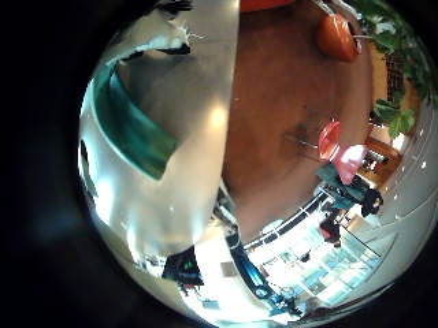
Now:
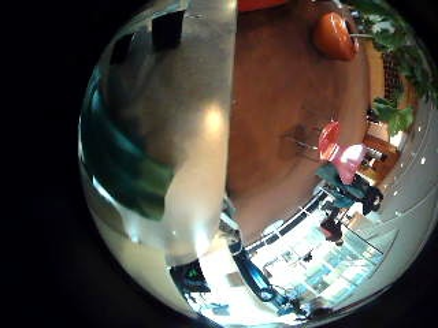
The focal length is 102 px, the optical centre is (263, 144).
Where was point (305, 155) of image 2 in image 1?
[306, 154]
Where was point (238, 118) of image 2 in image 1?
[240, 115]
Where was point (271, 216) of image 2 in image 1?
[271, 215]
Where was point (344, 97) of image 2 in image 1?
[346, 98]
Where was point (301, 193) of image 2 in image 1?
[301, 193]
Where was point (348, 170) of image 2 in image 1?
[348, 170]
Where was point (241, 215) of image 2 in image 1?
[241, 213]
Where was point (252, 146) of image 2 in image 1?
[253, 144]
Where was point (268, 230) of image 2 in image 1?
[267, 229]
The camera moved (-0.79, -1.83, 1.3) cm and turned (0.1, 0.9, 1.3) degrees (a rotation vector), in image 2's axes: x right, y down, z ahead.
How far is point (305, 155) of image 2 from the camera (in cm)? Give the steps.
In image 1: (306, 154)
Lens distortion: small
Without the rotation = (306, 154) rotated by (-0.1, -0.9, -1.3) degrees = (304, 153)
Parallax in y = 153 - 155 = -2 px, too small to triangulate
Depth ≈ 157.2 cm
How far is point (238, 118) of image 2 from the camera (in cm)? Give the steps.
In image 1: (240, 115)
Lens distortion: small
Without the rotation = (240, 115) rotated by (-0.1, -0.9, -1.3) degrees = (238, 116)
Parallax in y = 116 - 118 = -2 px, too small to triangulate
Depth ≈ 85.1 cm
